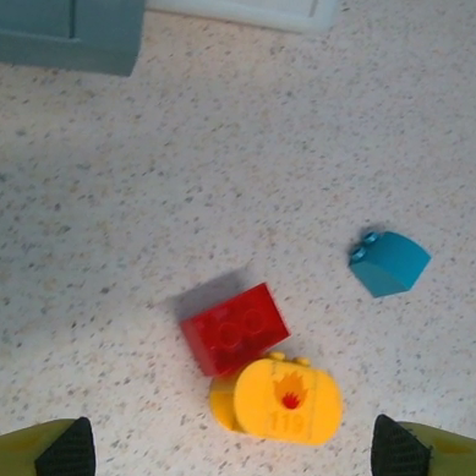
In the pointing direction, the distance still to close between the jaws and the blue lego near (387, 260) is 8 in.
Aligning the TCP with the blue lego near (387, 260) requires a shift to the right.
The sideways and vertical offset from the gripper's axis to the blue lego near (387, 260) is 4 in right and 2 in down.
